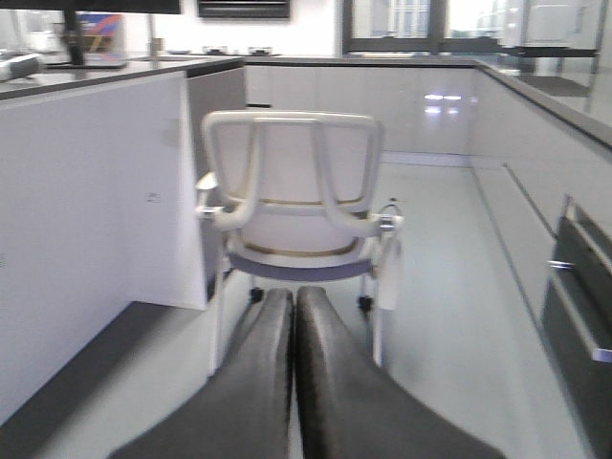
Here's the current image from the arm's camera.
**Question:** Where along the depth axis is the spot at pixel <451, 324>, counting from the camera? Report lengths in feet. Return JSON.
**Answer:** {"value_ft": 5.6}

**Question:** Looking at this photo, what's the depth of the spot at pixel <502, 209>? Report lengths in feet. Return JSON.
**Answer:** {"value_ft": 7.4}

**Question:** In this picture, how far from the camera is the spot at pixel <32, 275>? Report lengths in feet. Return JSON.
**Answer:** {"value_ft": 4.5}

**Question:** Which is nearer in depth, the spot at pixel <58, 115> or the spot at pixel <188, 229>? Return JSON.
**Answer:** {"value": "spot at pixel <58, 115>"}

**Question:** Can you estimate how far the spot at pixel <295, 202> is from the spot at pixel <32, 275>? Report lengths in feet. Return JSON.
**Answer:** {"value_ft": 2.7}

